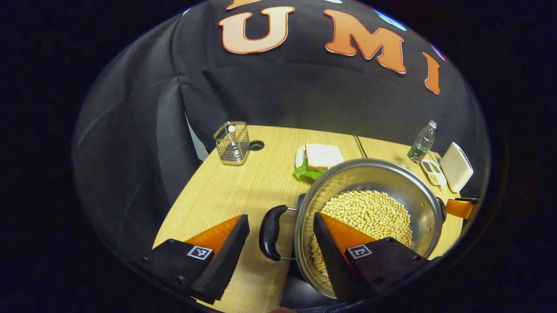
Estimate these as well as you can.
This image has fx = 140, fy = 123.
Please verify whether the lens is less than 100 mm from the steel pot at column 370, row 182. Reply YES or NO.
NO
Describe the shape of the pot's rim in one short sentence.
The pot's rim is round.
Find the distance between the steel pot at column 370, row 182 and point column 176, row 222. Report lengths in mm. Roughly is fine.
approx. 480 mm
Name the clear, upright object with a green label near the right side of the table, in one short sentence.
It is a plastic bottle.
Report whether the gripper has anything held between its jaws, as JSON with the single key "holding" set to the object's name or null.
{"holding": null}
